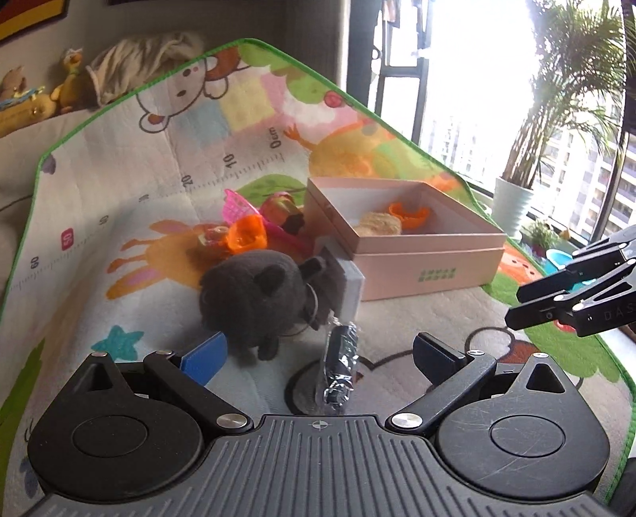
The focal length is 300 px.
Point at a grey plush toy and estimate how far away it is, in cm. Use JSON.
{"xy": [257, 293], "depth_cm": 18.8}
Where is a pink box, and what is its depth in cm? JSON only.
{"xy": [456, 250], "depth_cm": 28.3}
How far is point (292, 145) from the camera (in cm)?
58.0
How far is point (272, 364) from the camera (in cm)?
21.2
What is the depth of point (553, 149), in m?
1.584
